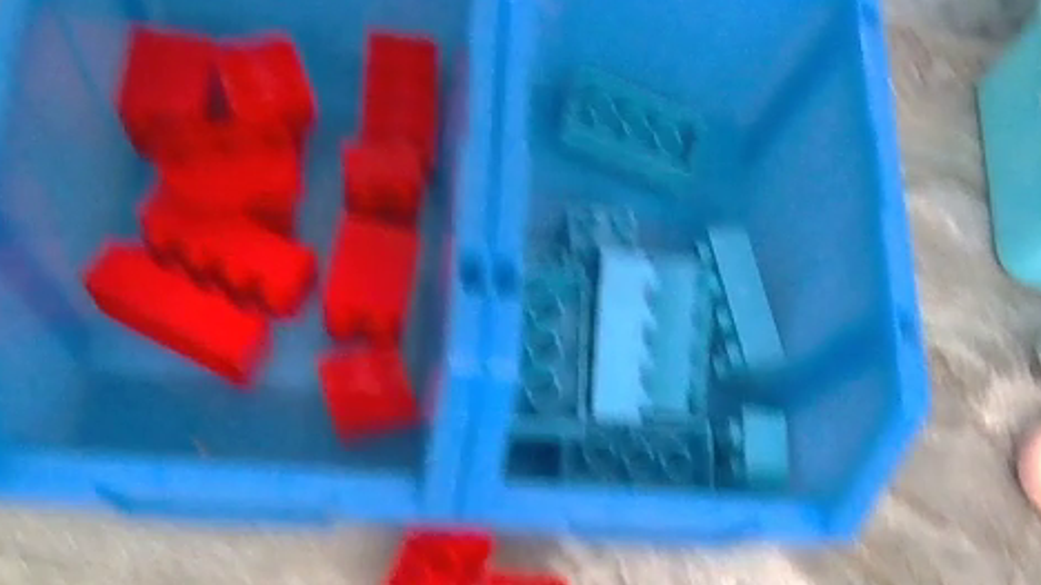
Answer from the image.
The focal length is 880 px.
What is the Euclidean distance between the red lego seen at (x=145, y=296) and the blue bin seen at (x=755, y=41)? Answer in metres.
About 0.273 metres

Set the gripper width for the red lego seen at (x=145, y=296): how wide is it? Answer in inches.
About 1.0 inches

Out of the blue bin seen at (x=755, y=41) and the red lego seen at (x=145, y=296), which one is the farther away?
The blue bin

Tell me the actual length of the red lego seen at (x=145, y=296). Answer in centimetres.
About 6.7 centimetres

